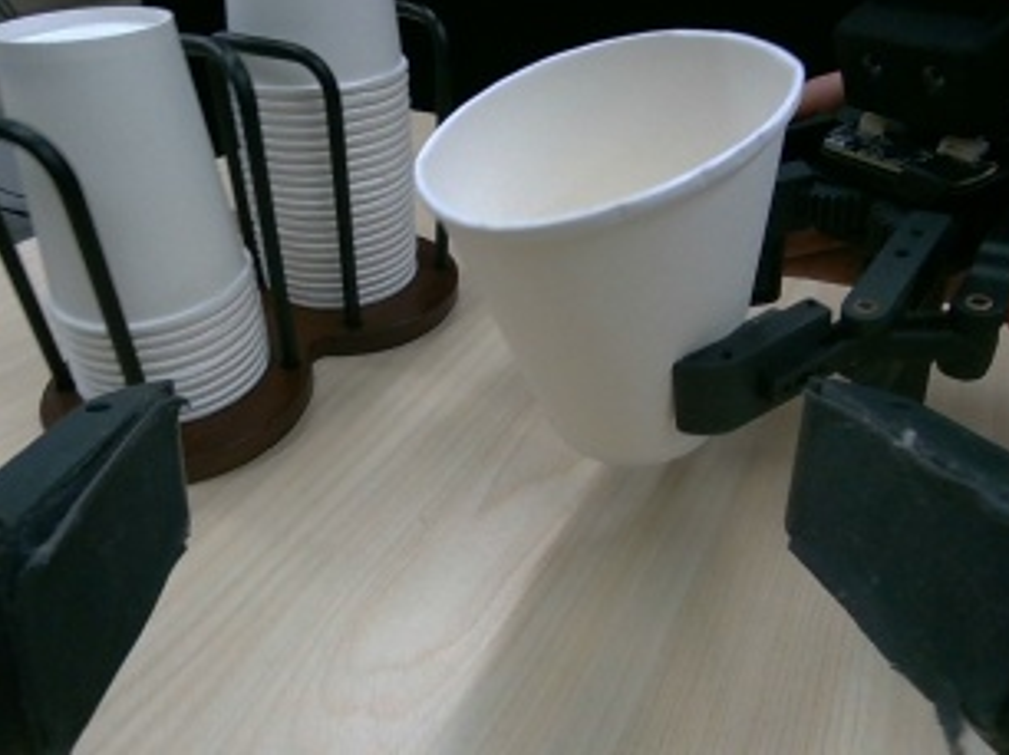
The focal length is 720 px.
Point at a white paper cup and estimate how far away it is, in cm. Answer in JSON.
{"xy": [595, 173], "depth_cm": 18.9}
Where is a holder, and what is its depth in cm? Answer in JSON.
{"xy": [225, 436], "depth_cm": 25.9}
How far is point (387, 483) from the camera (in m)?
0.254
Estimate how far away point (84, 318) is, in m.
0.239
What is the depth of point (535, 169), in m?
0.186
